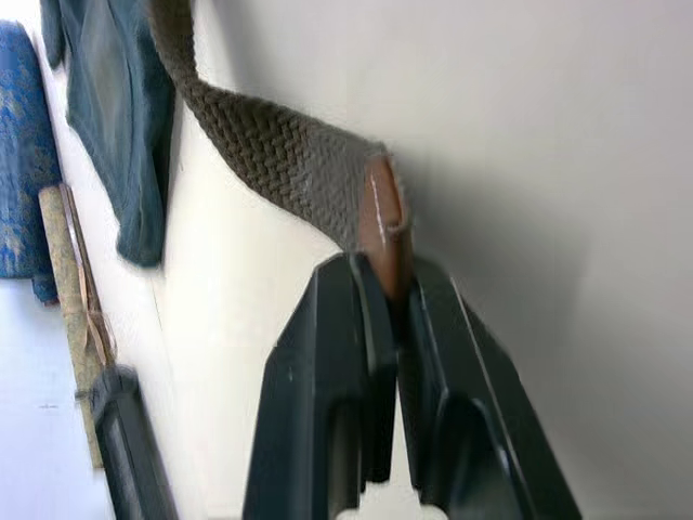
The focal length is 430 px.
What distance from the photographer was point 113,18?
26.4cm

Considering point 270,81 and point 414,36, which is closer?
point 414,36

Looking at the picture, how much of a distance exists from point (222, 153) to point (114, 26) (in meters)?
0.197

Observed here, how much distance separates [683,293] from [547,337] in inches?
0.91

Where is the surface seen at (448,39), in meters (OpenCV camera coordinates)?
(0.022, -0.045, 0.087)

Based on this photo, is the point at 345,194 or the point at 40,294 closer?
the point at 345,194

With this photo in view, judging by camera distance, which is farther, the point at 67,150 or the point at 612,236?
the point at 67,150

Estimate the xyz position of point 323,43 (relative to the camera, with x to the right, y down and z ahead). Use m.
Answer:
(-0.005, -0.060, 0.119)

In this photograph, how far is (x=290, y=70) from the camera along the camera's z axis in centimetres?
13.4

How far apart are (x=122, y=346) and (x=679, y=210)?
1.757 ft

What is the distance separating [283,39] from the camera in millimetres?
135

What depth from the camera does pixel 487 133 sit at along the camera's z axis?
3.30 inches

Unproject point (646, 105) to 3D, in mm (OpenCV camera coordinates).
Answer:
(48, -24, 65)

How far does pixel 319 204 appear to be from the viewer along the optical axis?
0.413 feet

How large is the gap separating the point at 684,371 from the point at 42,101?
2.739ft

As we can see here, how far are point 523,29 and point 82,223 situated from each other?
0.633 meters

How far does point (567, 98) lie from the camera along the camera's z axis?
73 mm

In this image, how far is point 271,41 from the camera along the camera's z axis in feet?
0.461

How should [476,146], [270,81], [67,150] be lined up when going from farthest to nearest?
[67,150] → [270,81] → [476,146]

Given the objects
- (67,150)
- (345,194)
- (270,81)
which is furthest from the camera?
(67,150)

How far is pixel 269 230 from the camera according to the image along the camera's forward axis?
0.531 ft

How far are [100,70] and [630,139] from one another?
0.365 m

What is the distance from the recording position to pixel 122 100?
0.906 ft
